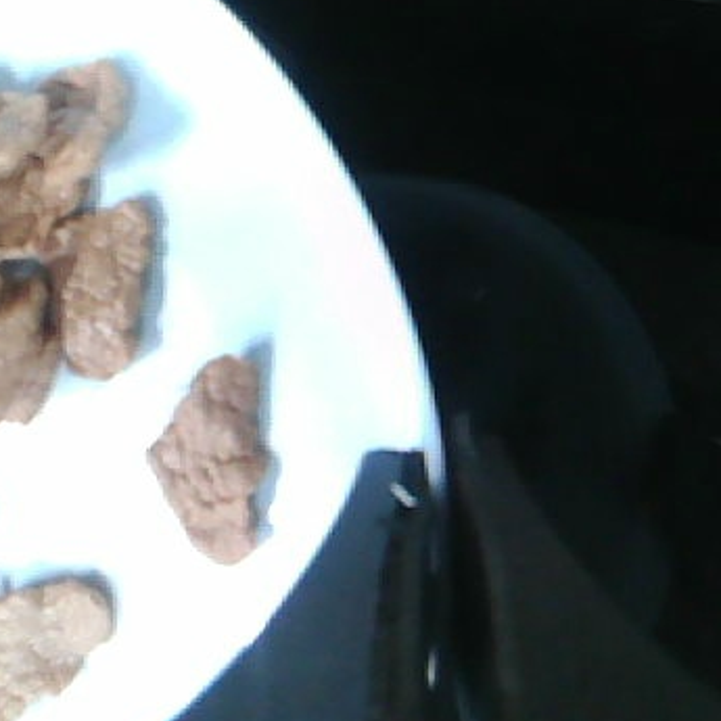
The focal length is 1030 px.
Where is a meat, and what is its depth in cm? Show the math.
Position in the image: (207, 460)
Edges: (198, 374), (222, 561)
Size in pixels = √((222 − 198)² + (561 − 374)²) = 189 px
Physical size ≈ 2.5 cm
Distance = focal length × physical size ÷ size in pixels = 1030 × 2.5 ÷ 189 = 13.6 cm
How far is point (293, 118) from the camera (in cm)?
12.1
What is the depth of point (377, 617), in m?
0.079
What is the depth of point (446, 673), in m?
0.087
